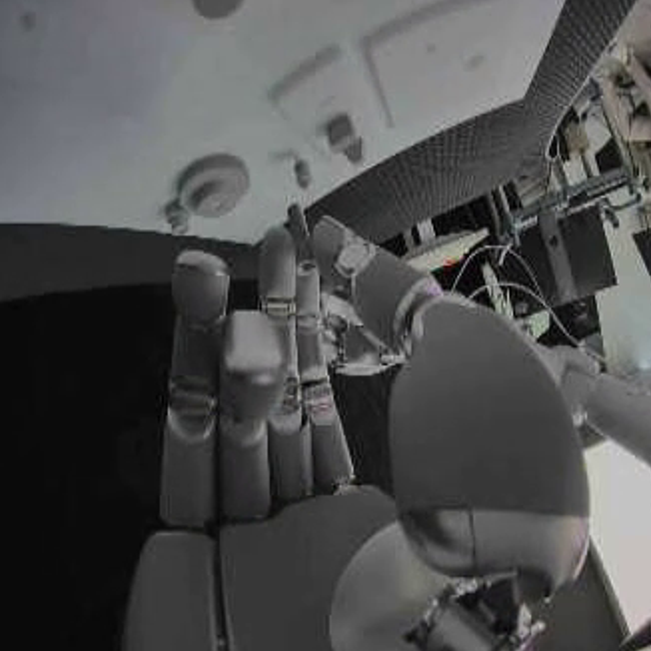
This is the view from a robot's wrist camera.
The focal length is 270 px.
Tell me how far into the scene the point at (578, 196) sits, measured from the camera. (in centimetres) Around 80.4 centimetres.
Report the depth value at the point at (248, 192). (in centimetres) Around 24.8 centimetres.
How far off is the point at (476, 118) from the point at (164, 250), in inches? Around 14.9 inches.
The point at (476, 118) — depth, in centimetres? Around 24.8 centimetres.
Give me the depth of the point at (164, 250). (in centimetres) Around 27.2 centimetres.
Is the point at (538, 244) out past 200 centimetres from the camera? No.
